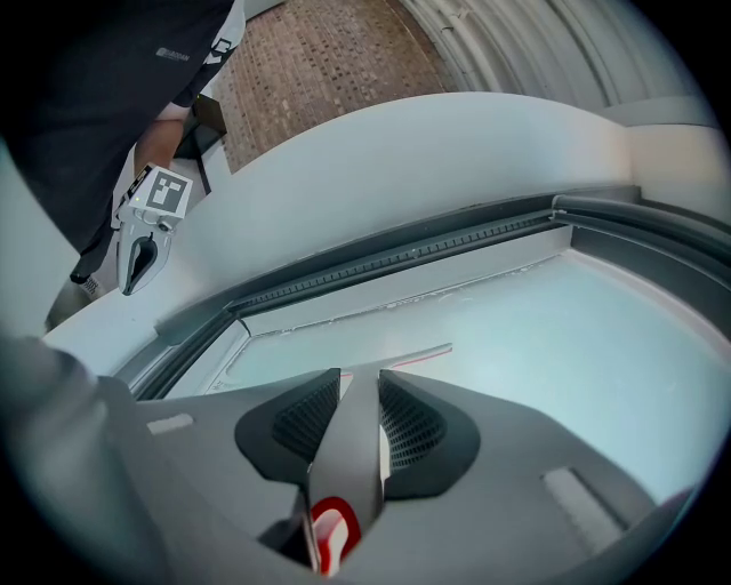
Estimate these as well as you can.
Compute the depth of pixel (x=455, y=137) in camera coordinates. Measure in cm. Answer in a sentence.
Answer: From the viewpoint of this photo, pixel (x=455, y=137) is 25.0 cm away.
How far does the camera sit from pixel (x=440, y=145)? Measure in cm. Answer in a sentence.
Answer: The photo places pixel (x=440, y=145) at a depth of 26.1 cm.
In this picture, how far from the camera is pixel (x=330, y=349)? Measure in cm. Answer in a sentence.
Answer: The distance from the camera to pixel (x=330, y=349) is 25.0 cm.
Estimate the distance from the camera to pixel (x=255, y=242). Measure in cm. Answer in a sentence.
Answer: Along the camera's viewing axis, pixel (x=255, y=242) is 36.9 cm out.
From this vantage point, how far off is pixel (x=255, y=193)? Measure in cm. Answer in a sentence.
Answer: Measured from the camera, pixel (x=255, y=193) is 31.5 cm away.
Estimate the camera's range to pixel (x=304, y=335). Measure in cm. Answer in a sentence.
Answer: Pixel (x=304, y=335) lies at roughly 30.3 cm from the camera.
